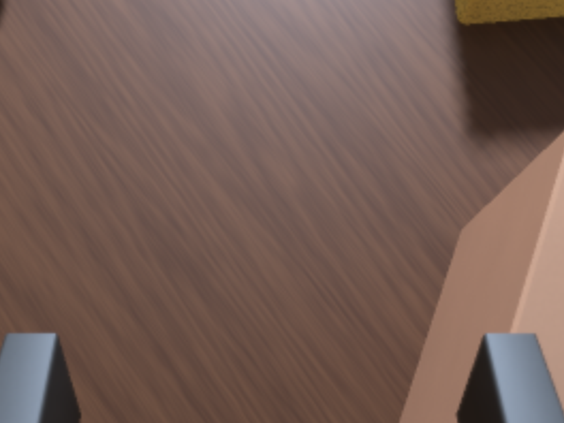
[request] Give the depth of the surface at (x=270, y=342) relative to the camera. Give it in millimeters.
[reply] Approximately 243 millimeters.
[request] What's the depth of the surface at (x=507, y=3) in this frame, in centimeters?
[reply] Approximately 25.0 centimeters.
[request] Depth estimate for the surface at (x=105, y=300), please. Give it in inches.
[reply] Approximately 9.7 inches.
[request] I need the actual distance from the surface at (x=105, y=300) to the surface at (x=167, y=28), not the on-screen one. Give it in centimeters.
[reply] Approximately 8.8 centimeters.
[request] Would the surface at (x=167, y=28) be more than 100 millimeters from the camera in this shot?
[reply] Yep.
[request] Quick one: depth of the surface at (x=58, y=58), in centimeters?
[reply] Approximately 26.2 centimeters.
